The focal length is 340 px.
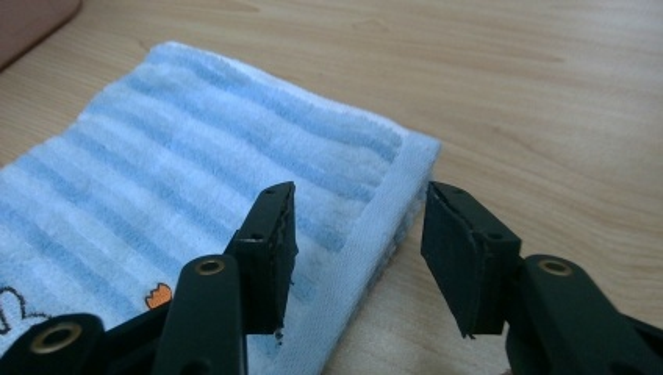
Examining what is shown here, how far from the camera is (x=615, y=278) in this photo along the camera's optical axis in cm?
11.4

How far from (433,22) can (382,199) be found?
13.4cm

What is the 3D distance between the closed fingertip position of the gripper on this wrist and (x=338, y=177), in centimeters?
1.7

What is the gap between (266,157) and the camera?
134 mm

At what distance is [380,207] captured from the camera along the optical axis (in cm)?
11.0

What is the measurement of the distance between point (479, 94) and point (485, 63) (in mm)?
23

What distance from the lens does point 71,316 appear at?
5.7 cm

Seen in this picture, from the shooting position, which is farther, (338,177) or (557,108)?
(557,108)

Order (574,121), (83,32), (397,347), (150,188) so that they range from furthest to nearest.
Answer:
(83,32) → (574,121) → (150,188) → (397,347)

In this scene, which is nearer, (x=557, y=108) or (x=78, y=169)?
(x=78, y=169)

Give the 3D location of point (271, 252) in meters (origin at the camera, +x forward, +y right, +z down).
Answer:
(0.072, -0.012, 0.014)

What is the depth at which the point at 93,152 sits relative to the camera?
137 millimetres

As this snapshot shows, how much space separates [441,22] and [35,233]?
0.701 feet

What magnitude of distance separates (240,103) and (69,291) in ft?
0.300

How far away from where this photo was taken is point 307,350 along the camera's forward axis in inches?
3.68

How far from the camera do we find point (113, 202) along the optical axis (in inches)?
4.93

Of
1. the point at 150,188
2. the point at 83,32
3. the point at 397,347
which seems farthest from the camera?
the point at 83,32

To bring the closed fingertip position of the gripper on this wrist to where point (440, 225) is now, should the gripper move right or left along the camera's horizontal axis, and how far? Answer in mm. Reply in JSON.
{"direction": "right", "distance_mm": 19}

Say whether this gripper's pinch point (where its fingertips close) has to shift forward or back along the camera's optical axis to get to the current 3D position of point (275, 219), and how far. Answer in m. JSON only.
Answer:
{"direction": "back", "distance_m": 0.034}

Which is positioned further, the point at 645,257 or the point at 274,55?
the point at 274,55

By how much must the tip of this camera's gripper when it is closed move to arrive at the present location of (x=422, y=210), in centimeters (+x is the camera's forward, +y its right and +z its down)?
(1.7, 2.6, 0.0)

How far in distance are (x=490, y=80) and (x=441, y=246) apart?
0.116 m

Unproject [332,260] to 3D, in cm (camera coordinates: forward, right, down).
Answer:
(10.6, 0.1, 2.2)

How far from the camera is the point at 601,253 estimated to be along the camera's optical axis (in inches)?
4.65

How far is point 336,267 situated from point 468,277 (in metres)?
0.041

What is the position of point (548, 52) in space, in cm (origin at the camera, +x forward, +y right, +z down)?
(17.4, 11.3, -7.0)

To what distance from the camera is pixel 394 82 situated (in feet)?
0.558
